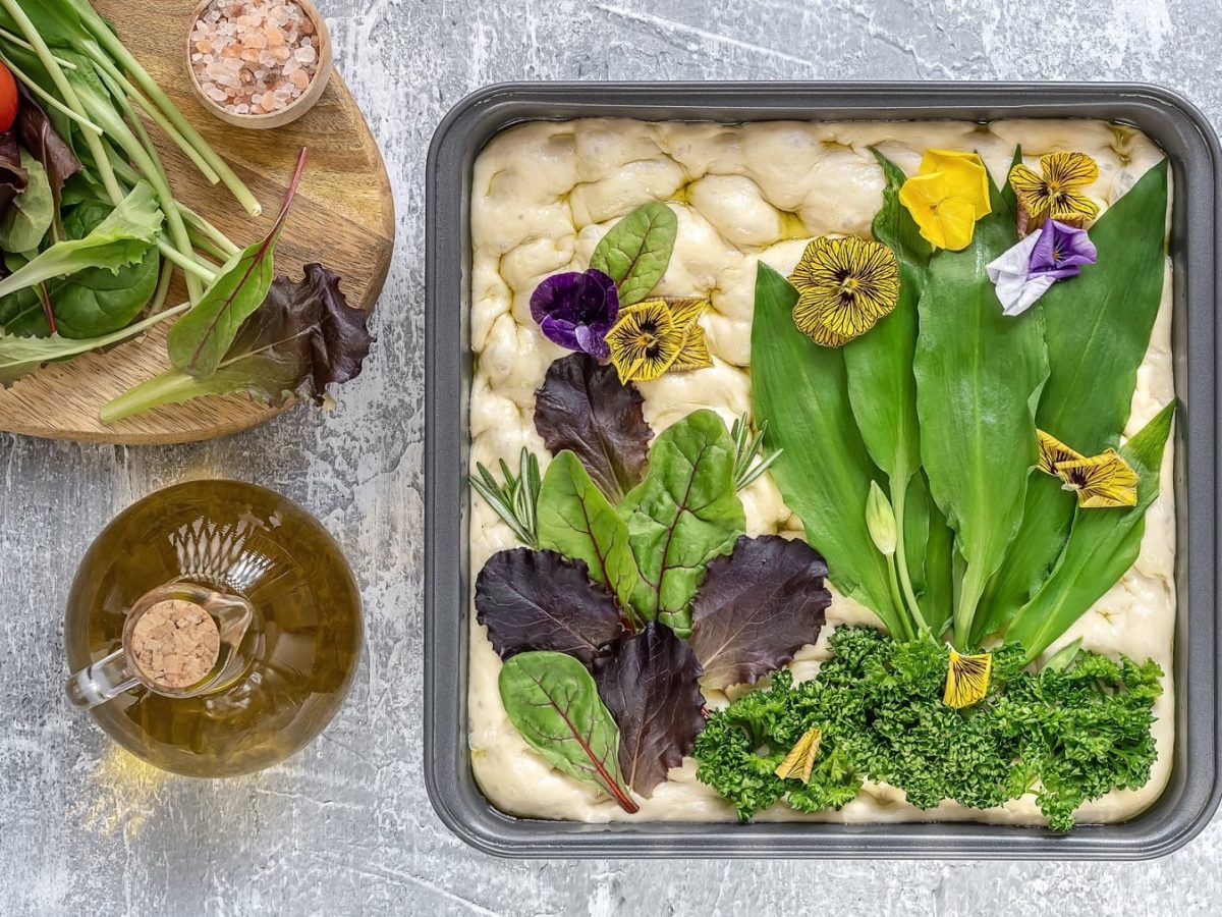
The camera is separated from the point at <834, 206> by 55 cm.
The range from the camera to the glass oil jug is 50 cm.
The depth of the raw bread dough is 55 cm.
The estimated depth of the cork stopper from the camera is 50 cm.
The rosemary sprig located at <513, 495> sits 55 cm from the camera.
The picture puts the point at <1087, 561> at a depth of 54 cm.
